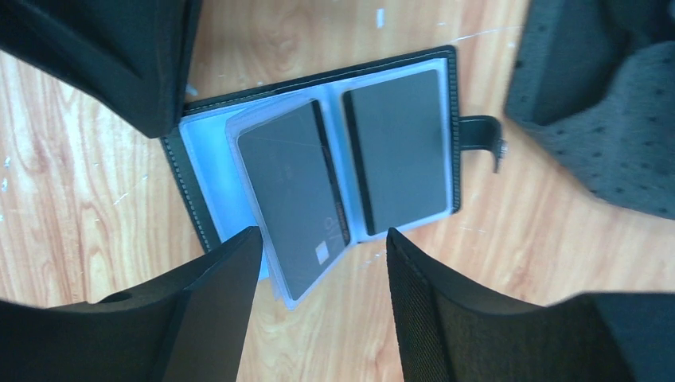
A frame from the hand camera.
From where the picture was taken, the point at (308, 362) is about 240 mm away.
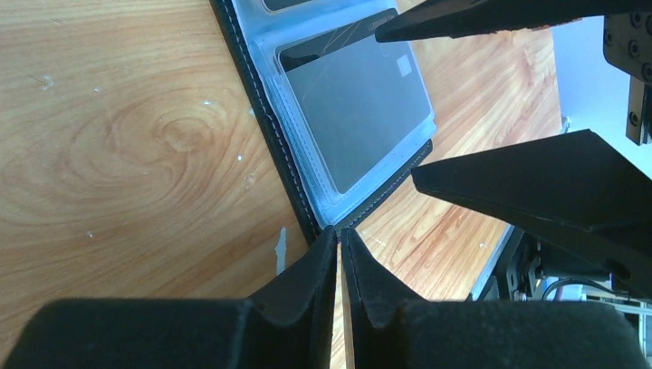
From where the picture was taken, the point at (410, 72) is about 188 mm away.
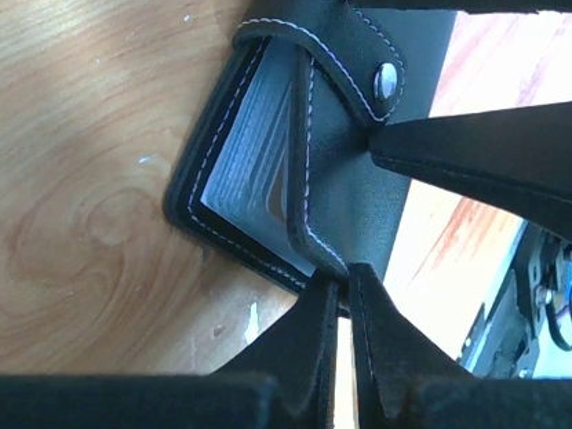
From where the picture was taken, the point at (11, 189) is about 99 mm away.
